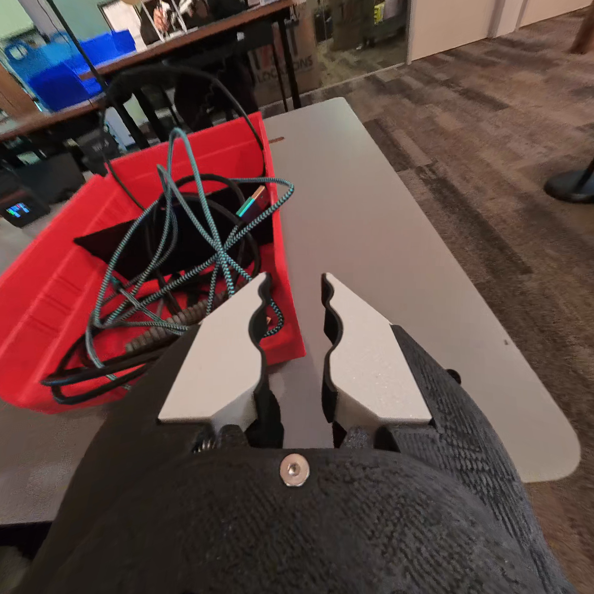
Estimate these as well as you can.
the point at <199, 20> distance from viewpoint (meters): 1.47
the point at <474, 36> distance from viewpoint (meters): 2.95
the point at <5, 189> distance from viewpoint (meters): 0.53
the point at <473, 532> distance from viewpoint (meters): 0.04
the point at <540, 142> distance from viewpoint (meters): 1.48
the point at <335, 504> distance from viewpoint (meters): 0.05
